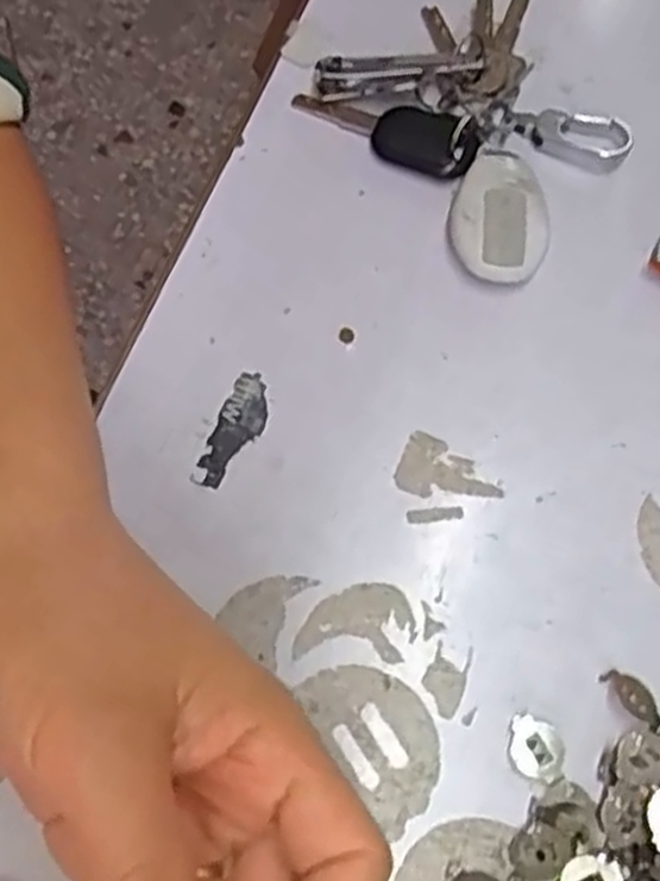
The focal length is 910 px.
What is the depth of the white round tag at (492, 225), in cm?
35.5
